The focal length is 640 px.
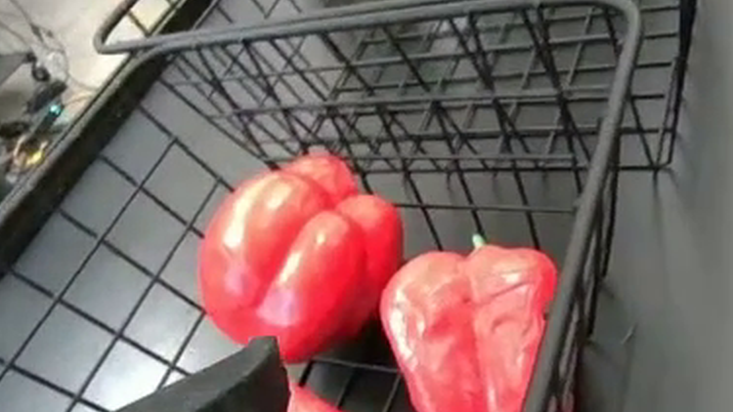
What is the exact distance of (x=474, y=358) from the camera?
0.201 m

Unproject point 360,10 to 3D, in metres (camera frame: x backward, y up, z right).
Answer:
(-0.241, 0.071, -0.001)

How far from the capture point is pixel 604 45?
1.198 feet

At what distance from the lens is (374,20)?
0.767 feet

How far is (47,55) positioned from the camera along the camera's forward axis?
3.499m

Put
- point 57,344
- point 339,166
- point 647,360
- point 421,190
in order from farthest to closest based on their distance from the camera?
point 57,344 > point 421,190 > point 339,166 > point 647,360

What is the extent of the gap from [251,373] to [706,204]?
243 millimetres

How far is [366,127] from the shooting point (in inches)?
16.46

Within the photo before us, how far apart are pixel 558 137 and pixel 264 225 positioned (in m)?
0.167

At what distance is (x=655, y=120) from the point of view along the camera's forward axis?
1.015 ft

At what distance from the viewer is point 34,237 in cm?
51.1

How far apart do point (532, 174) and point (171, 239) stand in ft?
0.789

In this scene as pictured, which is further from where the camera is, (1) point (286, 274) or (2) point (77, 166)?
(2) point (77, 166)

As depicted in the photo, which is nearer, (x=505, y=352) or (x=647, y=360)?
(x=505, y=352)

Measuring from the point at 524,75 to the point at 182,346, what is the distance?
24.7 cm

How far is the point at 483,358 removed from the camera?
0.200 m

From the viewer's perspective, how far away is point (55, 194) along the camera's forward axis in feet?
1.768

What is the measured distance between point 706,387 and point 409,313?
0.384 ft

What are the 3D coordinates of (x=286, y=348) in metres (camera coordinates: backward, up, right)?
(-0.260, -0.058, -0.031)

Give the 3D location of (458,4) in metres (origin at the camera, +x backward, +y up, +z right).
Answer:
(-0.214, 0.067, 0.031)

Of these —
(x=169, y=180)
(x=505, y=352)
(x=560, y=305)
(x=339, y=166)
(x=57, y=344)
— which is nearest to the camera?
(x=560, y=305)

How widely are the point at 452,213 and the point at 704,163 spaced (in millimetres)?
128

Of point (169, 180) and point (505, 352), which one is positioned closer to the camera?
point (505, 352)
